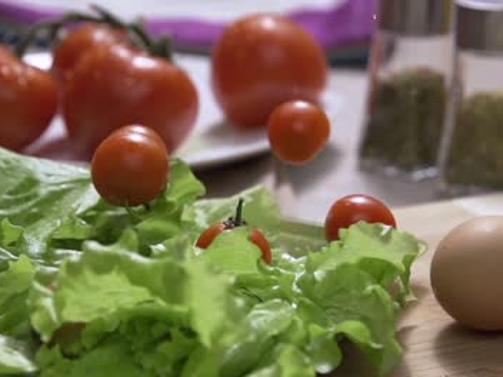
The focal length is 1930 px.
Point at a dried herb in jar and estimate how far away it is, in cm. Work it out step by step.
Pixel: (406, 120)
Edges: (387, 166), (426, 69)
Apparent span = √((426 − 387)² + (166 − 69)²) = 105 px
Real span ≈ 5.6 cm
Depth = focal length × real span / apparent span = 1930 × 5.6 / 105 = 102.9 cm
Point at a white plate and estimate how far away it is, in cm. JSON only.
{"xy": [199, 147], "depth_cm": 105.1}
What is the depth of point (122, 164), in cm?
79.1
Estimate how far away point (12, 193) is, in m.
0.85
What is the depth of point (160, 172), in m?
0.80
